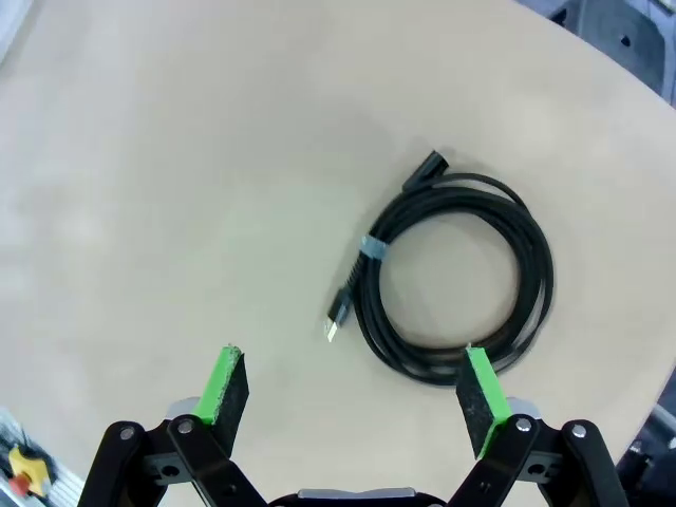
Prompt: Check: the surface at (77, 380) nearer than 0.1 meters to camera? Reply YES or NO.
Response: NO.

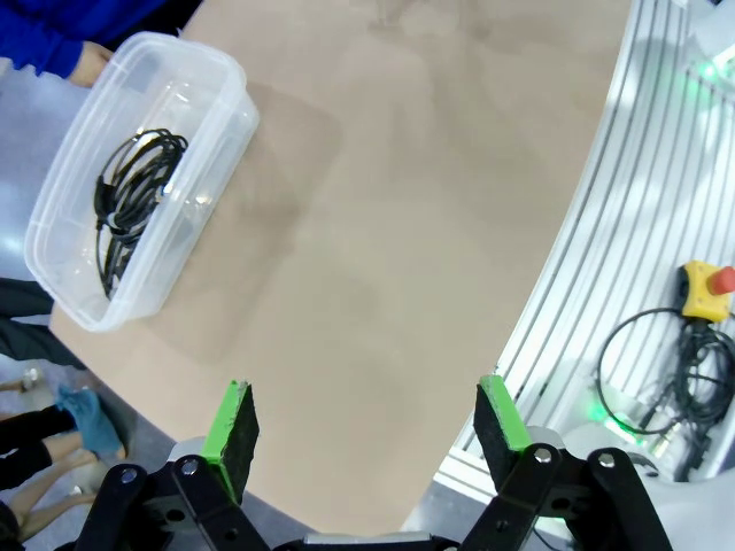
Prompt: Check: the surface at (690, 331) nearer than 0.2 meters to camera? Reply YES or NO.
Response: NO.

